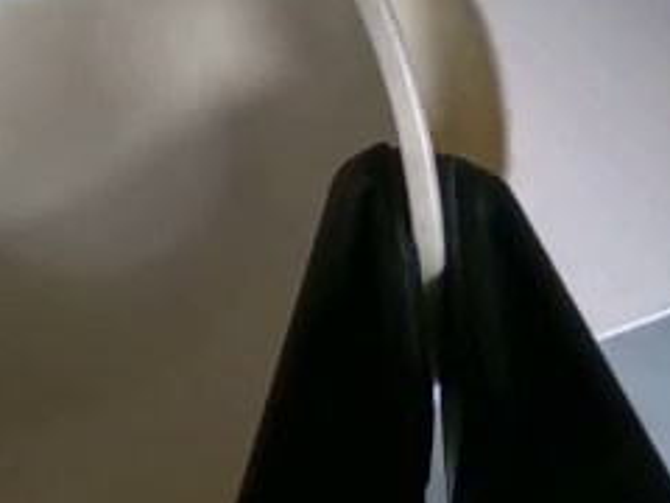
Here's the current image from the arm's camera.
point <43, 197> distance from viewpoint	7.9 inches.
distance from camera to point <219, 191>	7.3 inches.
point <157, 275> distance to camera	7.7 inches.
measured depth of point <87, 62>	7.6 inches.
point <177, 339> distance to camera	7.5 inches.
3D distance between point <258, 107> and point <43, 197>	2.2 inches.
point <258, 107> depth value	6.9 inches.
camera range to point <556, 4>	7.6 inches.
